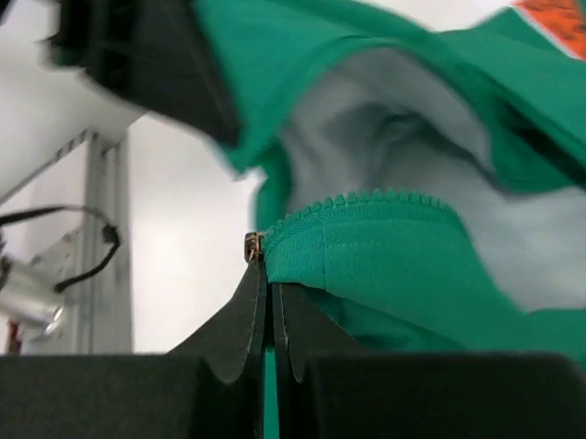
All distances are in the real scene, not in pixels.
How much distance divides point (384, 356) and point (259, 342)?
54mm

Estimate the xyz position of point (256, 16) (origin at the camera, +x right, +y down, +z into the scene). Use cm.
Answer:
(-1.5, -8.5, 19.1)

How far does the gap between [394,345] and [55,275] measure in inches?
22.26

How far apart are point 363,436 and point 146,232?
0.551 meters

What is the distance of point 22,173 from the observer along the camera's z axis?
83.3 cm

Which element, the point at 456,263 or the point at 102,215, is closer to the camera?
the point at 456,263

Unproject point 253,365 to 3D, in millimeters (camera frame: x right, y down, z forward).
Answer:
(-6, 23, 72)

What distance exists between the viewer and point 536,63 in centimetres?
28.2

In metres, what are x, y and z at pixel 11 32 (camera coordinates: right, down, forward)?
(-0.415, -0.276, 0.652)

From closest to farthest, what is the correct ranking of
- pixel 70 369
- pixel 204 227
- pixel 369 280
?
pixel 70 369
pixel 369 280
pixel 204 227

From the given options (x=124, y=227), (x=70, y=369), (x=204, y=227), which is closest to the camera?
(x=70, y=369)

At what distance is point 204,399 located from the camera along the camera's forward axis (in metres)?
0.037

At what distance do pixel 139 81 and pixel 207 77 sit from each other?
0.144 feet

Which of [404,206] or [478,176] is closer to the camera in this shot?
[404,206]

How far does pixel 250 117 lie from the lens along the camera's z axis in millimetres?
190

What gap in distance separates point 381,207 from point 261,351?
60mm

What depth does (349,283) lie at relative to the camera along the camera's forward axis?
11.8 cm

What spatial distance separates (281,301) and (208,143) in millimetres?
489

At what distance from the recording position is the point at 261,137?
0.189m

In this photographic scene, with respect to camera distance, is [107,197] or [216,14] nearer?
[216,14]

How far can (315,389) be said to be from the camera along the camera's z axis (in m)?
0.035

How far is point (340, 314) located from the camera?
126mm

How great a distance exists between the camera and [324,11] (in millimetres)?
206
